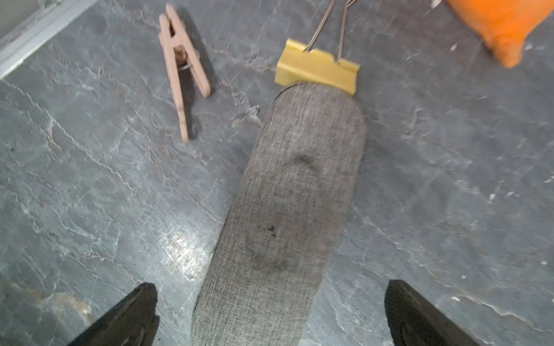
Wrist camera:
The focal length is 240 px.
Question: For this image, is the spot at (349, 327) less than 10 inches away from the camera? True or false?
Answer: True.

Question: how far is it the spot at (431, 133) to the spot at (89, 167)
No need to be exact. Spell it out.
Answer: Nine inches.

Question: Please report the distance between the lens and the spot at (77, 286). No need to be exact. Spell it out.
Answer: Six inches.

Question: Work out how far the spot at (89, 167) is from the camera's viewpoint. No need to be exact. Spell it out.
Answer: Six inches.

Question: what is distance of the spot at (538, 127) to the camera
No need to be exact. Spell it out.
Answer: Seven inches.

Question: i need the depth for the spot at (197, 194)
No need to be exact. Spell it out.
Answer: Six inches.

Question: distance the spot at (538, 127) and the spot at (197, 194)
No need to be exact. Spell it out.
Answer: Ten inches.

